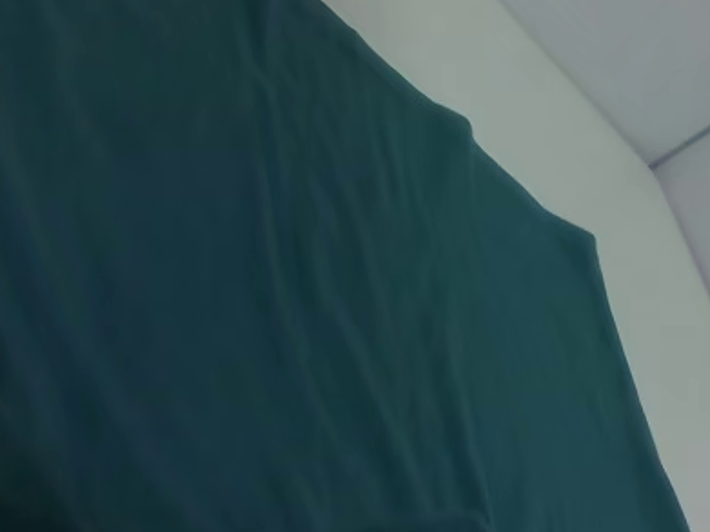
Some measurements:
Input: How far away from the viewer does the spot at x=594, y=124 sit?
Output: ~1.092 metres
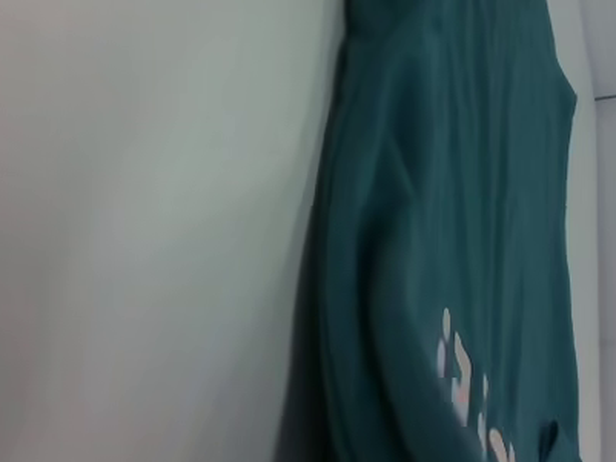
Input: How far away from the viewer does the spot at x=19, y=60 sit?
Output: ~0.149 metres
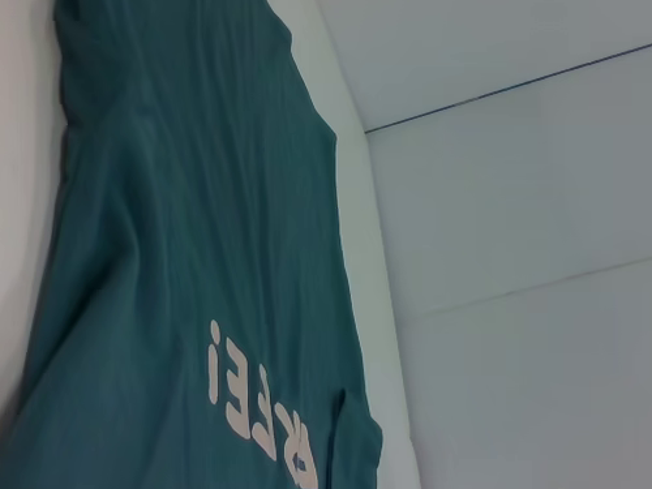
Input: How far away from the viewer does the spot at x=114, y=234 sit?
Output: ~0.318 metres
